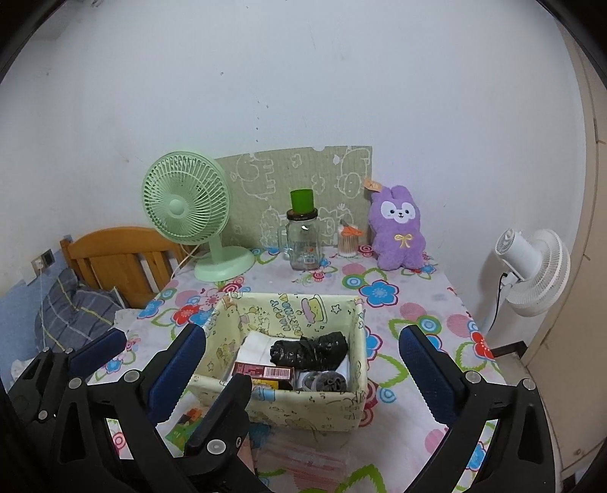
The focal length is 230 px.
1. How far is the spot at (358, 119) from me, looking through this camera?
Approximately 50.8 cm
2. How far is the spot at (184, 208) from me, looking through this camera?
Approximately 41.9 cm
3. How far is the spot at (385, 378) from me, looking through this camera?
Approximately 28.1 cm
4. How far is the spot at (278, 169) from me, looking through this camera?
Approximately 59.3 cm
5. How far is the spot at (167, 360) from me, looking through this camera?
Approximately 7.3 cm
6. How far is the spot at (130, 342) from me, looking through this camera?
Approximately 35.7 cm
